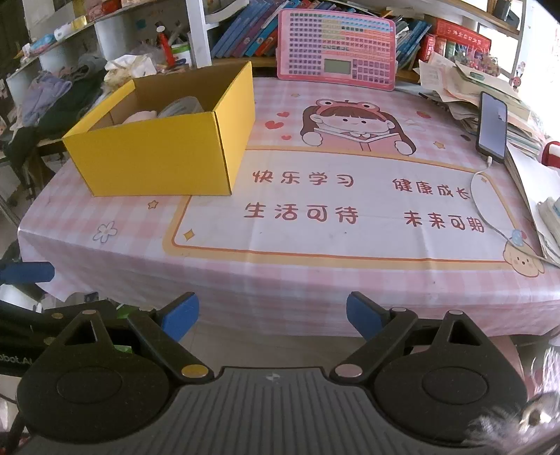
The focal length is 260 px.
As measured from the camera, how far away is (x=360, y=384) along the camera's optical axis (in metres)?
0.05

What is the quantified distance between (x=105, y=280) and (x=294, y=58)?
660 millimetres

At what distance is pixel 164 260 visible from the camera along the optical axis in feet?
0.91

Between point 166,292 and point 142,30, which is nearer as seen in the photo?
point 166,292

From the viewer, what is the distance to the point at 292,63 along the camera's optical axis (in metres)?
0.58

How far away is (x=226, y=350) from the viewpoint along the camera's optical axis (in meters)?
0.90

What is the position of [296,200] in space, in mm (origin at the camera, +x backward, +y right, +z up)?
(-324, 31, 41)

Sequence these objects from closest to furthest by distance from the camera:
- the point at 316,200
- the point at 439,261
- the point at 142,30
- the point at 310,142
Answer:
the point at 439,261
the point at 316,200
the point at 310,142
the point at 142,30

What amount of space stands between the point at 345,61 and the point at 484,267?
59.0 cm

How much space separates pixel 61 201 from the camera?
35.6 centimetres

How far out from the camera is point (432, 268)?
0.25 meters

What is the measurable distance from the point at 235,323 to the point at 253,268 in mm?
109

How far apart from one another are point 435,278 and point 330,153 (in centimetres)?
24.3

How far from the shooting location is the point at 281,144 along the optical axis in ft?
1.33

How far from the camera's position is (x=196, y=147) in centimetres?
27.3

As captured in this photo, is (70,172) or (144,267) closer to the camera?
(144,267)

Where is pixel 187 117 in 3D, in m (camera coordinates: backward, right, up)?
(-0.242, -0.087, 0.121)

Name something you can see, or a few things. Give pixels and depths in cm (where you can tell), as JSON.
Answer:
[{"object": "phone", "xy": [492, 125]}, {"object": "pink keyboard toy", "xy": [336, 49], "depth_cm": 54.7}]
